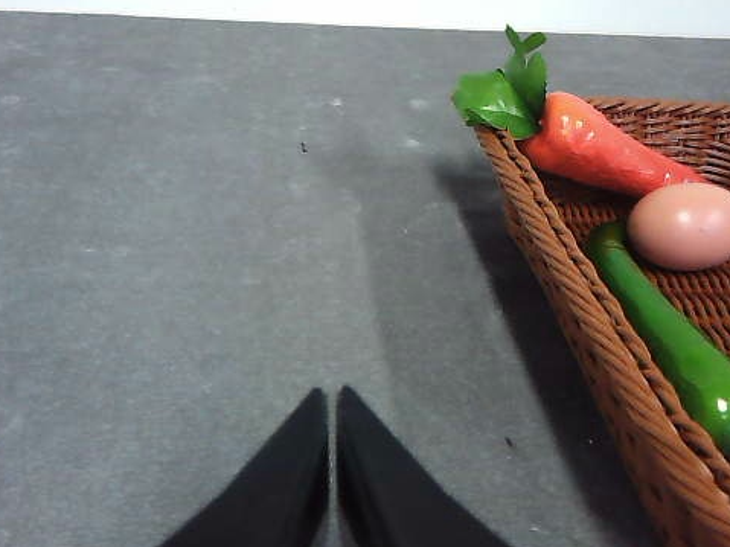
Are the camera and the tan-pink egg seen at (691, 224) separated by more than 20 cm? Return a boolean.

True

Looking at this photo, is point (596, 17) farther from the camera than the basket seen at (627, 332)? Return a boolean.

True

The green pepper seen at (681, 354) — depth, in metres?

0.265 m

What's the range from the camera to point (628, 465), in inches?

10.2 in

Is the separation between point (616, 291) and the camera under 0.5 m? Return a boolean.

True

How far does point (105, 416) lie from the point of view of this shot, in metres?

0.269 m

